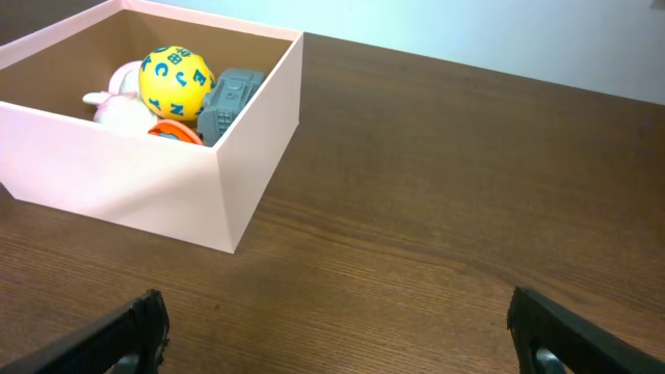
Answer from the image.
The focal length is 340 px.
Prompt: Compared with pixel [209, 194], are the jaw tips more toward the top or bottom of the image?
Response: Bottom

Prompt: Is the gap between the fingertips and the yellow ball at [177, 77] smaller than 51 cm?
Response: Yes

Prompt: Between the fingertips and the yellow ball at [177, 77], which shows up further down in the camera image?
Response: The fingertips

